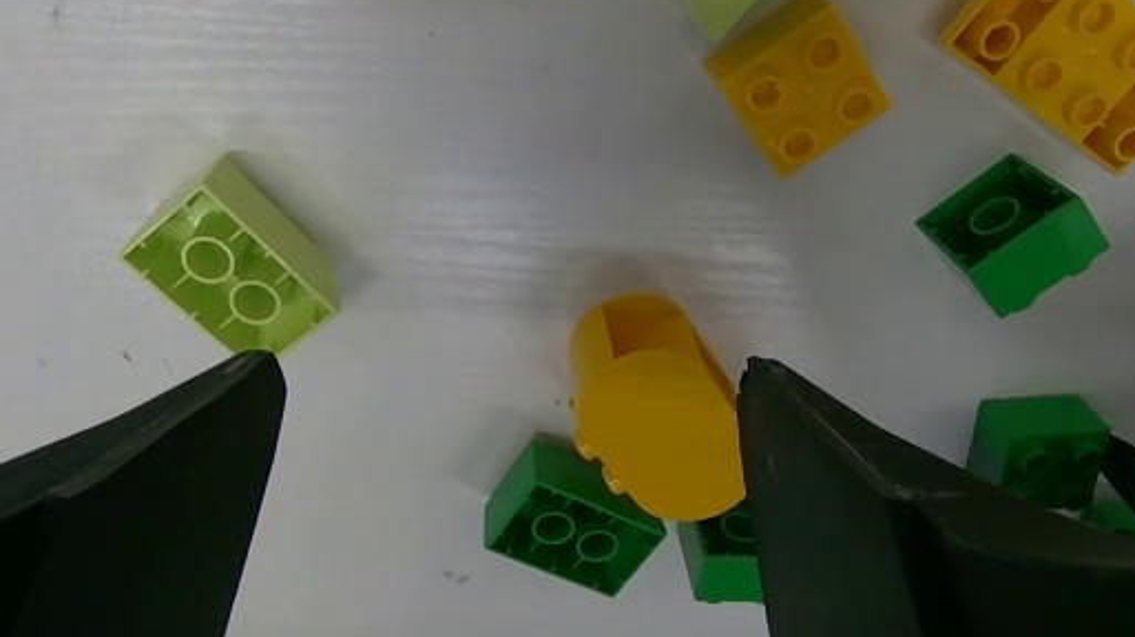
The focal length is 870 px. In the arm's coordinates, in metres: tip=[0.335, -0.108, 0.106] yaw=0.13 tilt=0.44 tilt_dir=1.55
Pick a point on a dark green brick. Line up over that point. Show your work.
Dark green brick: pixel (720, 556)
Going straight down, the gripper lands at: (486, 188)
Offset right in the image ≈ 0.069 m
Offset up in the image ≈ -0.108 m
Image right, in the arm's axes = (cos(yaw), sin(yaw)) = (cos(0.13), sin(0.13)) = (0.992, 0.130)
Image up, in the arm's axes = (-sin(yaw), cos(yaw)) = (-0.130, 0.992)
Move = offset right · image right + offset up · image up = 0.069 · (0.992, 0.130) + (-0.108) · (-0.130, 0.992) = (0.082, -0.098) m
New position = tip + move = (0.335, -0.108) + (0.082, -0.098) = (0.417, -0.206) m
Distance to move = √(0.082² + (-0.098)²) = 0.128 m
Lined up before moving (within 0.02 m)? 0.128 ≥ 0.02, so no
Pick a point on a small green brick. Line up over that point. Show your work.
Small green brick: pixel (1014, 231)
Going straight down, the gripper lands at: (486, 188)
Offset right in the image ≈ 0.135 m
Offset up in the image ≈ -0.004 m
Image right, in the arm's axes = (cos(yaw), sin(yaw)) = (cos(0.13), sin(0.13)) = (0.992, 0.130)
Image up, in the arm's axes = (-sin(yaw), cos(yaw)) = (-0.130, 0.992)
Move = offset right · image right + offset up · image up = 0.135 · (0.992, 0.130) + (-0.004) · (-0.130, 0.992) = (0.134, 0.014) m
New position = tip + move = (0.335, -0.108) + (0.134, 0.014) = (0.469, -0.094) m
Distance to move = √(0.134² + 0.014²) = 0.135 m
Lined up before moving (within 0.02 m)? 0.135 ≥ 0.02, so no
